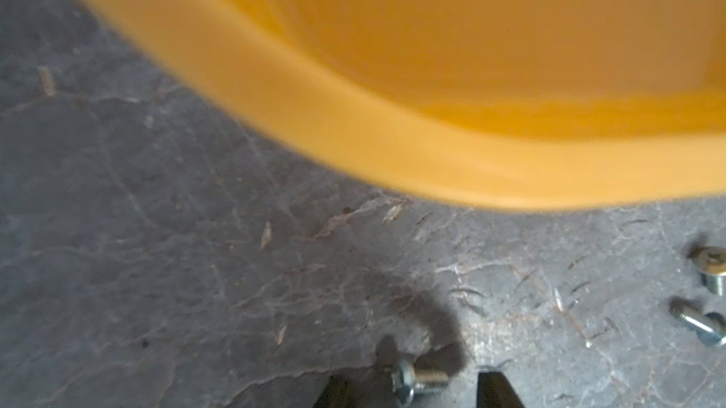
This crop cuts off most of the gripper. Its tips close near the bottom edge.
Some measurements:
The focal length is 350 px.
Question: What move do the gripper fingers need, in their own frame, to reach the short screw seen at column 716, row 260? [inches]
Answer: Right by 4.0 in, up by 0.7 in and forward by 1.3 in

